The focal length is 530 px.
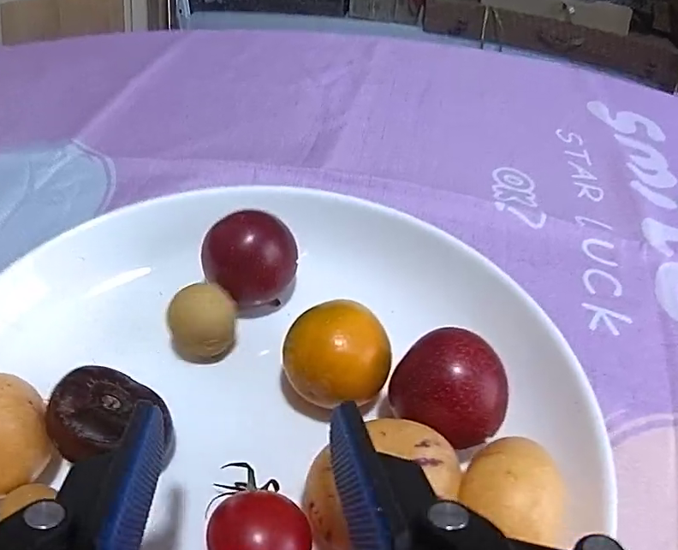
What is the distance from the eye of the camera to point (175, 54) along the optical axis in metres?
0.446

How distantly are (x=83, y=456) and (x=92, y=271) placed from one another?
0.322 ft

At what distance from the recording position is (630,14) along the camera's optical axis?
93.2cm

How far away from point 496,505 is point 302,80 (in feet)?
1.168

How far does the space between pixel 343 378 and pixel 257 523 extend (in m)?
0.056

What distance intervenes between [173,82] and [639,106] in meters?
0.419

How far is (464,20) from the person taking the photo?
1.034m

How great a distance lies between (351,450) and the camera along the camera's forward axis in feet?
0.336

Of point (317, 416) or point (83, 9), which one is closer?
point (317, 416)

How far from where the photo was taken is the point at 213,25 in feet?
3.720

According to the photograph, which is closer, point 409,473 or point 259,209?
point 409,473

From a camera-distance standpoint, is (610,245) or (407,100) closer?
(610,245)

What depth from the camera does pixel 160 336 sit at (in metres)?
0.214

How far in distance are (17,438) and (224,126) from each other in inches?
10.47

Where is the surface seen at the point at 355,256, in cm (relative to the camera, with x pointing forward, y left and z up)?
(22.9, -0.7, 0.8)

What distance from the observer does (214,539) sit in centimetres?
13.5

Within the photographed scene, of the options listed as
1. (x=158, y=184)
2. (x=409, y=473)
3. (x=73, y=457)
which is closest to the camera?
(x=409, y=473)

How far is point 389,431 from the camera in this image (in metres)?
0.148

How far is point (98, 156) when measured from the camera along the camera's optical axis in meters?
0.325

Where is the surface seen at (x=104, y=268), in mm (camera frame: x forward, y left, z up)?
(219, 104, 3)

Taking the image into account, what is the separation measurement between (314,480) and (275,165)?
214 mm

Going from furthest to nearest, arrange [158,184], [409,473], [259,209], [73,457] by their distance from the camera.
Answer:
[158,184], [259,209], [73,457], [409,473]

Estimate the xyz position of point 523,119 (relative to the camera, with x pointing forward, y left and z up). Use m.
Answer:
(0.372, -0.144, 0.116)
